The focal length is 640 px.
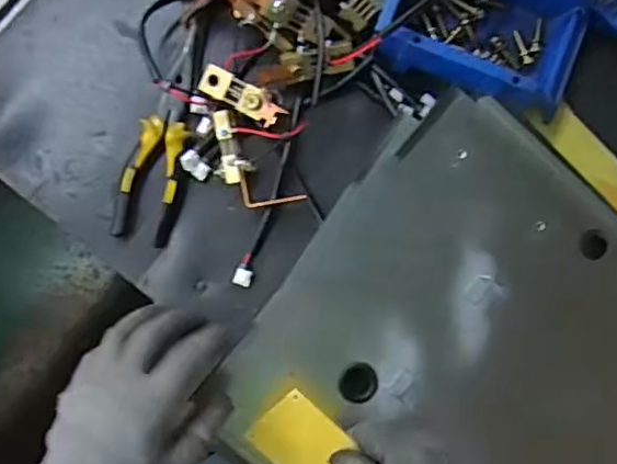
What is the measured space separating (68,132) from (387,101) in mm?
287

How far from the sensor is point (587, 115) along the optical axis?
2.024 ft

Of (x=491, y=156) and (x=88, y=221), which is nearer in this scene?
(x=491, y=156)

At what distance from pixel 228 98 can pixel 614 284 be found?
0.36m

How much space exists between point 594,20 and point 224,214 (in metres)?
0.38

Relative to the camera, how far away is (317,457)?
454mm

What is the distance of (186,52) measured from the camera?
0.57 meters

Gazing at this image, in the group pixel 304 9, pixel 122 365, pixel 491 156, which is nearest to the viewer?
pixel 122 365

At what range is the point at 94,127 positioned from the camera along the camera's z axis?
0.57 meters

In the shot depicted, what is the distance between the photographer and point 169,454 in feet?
1.27

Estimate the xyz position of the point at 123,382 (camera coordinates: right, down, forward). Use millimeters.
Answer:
(-114, 92, 394)

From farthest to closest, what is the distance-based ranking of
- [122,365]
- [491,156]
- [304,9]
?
[304,9]
[491,156]
[122,365]

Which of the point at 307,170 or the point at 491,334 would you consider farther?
the point at 307,170

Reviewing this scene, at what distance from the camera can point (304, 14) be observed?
54.3cm

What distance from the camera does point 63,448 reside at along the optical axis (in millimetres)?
385

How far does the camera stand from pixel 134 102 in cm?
57.5

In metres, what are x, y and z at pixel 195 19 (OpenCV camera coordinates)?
(-0.101, -0.190, 0.574)

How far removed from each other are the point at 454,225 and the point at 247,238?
7.39 inches

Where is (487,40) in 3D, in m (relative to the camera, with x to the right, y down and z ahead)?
(0.163, -0.175, 0.584)

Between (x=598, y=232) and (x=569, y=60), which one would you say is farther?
(x=569, y=60)

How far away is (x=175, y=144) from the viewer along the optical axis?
0.56 metres

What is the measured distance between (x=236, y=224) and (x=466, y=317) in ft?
0.72

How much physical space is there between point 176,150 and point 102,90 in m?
0.09
